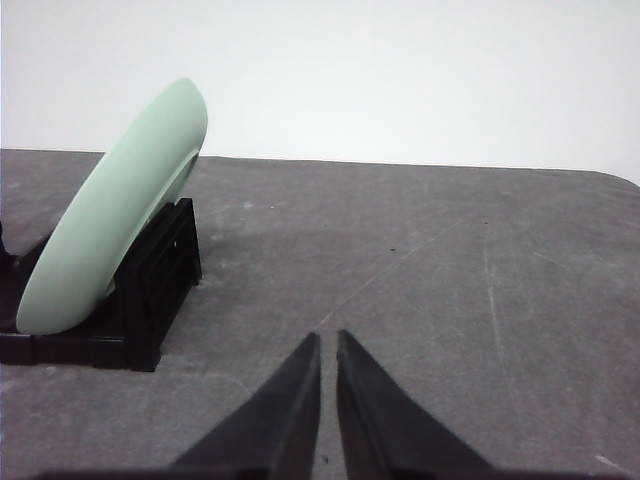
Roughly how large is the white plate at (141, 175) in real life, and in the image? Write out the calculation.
Actual span ≈ 17.2 cm
Edges: (26, 332), (200, 94)
Apparent span = √((200 - 26)² + (332 - 94)²) = 295 px
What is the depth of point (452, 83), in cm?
66.7
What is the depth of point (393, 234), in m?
0.49
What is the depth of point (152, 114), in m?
0.24
